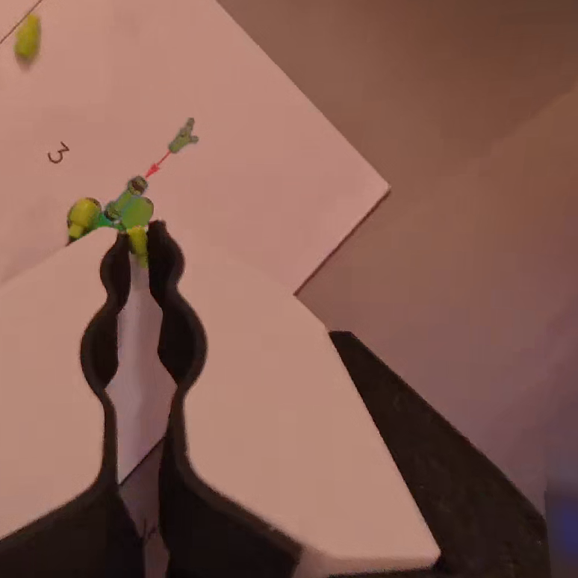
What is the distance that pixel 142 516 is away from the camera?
0.155 metres

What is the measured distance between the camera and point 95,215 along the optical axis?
0.143 meters

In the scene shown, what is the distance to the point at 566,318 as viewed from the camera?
0.195 m

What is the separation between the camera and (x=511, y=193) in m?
0.185

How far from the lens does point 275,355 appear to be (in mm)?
92

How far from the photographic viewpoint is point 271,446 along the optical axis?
0.077 metres

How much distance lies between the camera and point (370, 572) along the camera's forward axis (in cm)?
6.7

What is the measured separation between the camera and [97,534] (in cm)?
6.9

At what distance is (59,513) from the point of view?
0.063 metres
